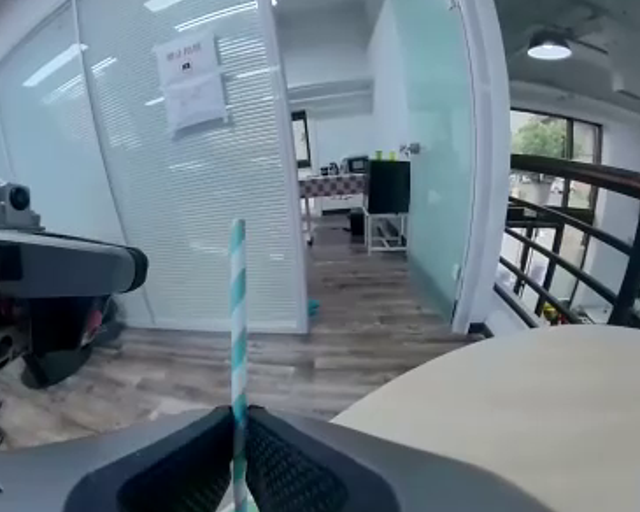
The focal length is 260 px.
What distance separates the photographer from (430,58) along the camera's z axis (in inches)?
56.89

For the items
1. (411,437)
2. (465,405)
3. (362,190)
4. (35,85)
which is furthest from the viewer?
(362,190)

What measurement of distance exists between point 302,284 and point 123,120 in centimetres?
140.0

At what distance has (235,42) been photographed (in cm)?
104.3

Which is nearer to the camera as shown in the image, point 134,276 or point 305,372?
point 134,276

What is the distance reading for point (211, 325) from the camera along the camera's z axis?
1.596 meters

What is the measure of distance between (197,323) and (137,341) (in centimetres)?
45.6

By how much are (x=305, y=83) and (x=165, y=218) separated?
3.177m

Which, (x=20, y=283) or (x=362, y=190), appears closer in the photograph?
(x=20, y=283)

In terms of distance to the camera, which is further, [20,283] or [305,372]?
[305,372]

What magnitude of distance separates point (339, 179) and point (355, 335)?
1871 millimetres

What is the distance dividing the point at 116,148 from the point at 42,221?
0.988 metres

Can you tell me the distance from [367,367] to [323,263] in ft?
4.613

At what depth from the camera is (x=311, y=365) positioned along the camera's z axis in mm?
1370

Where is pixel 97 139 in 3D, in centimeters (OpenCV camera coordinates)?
(-126.1, -74.1, 114.5)

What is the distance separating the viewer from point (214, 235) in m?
1.393

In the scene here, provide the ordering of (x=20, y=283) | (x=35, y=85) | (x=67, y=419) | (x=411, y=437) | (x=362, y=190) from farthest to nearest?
(x=362, y=190) > (x=35, y=85) > (x=67, y=419) > (x=411, y=437) > (x=20, y=283)

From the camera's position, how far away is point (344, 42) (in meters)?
3.268

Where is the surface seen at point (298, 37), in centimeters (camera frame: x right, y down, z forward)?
(-11.3, -306.9, 322.8)

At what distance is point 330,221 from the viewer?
414.8cm

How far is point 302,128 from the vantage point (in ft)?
13.086

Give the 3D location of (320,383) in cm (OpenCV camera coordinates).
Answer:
(2.1, 62.9, 125.7)

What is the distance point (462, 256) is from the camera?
148.2 centimetres
